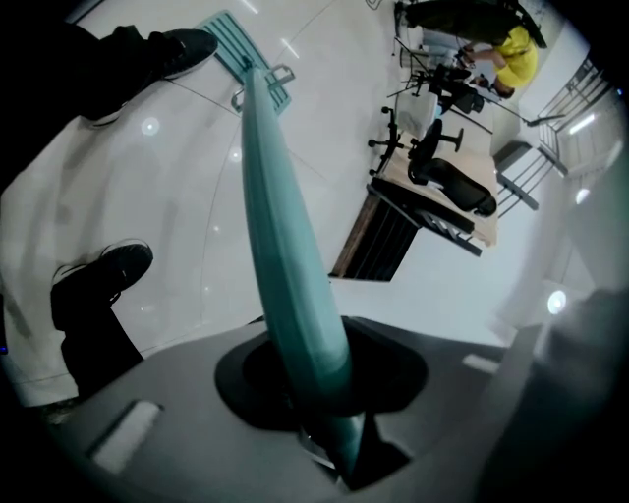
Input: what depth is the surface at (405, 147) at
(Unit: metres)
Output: 1.10
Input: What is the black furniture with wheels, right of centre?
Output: An office chair
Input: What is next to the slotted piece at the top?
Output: A black shoe
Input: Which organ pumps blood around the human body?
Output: The heart
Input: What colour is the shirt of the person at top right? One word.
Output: Yellow
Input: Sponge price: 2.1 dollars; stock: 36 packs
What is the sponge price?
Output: 2.1 dollars
